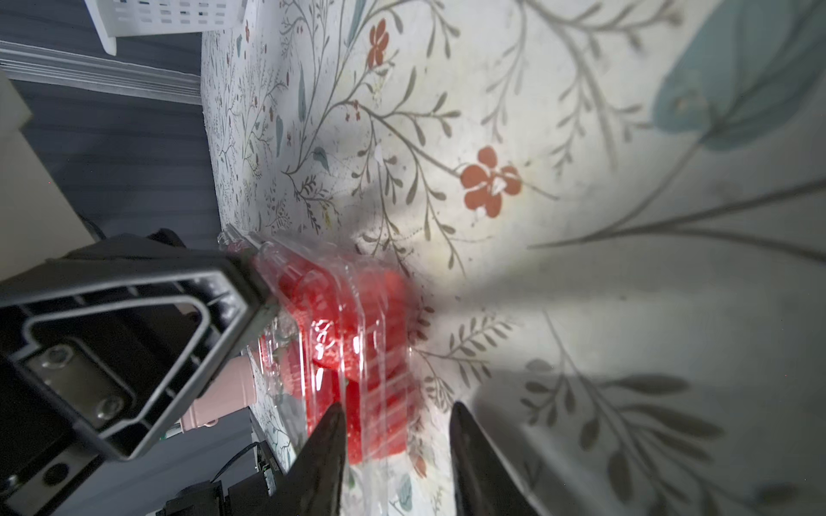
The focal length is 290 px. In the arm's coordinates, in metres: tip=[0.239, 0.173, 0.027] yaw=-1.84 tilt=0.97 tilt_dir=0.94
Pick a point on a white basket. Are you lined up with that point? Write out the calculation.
White basket: at (136, 22)
Spot straight below the gripper: (447, 394)
Offset right in the image ≈ -0.274 m
Offset up in the image ≈ 0.199 m
Image right, in the arm's axes = (cos(yaw), sin(yaw)) = (cos(-1.84), sin(-1.84)) = (-0.266, -0.964)
Image up, in the arm's axes = (-sin(yaw), cos(yaw)) = (0.964, -0.266)
Move = offset right × image right + offset up × image up = -0.274 × (-0.266, -0.964) + 0.199 × (0.964, -0.266) = (0.265, 0.211) m
Goal = tip + move = (0.239, 0.173) + (0.265, 0.211) = (0.504, 0.384) m
Length of the move = √(0.265² + 0.211²) = 0.339 m
Lined up (within 0.02 m)? 0.339 ≥ 0.02, so no
